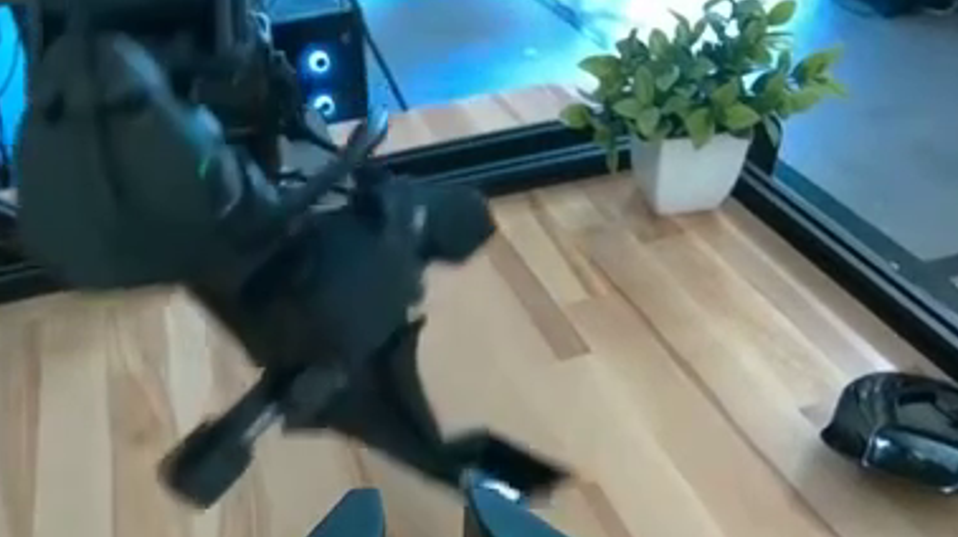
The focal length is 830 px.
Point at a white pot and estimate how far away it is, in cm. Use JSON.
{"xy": [685, 173], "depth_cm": 59.7}
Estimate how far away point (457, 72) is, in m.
2.872
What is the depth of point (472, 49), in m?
3.016
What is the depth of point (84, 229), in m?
0.259
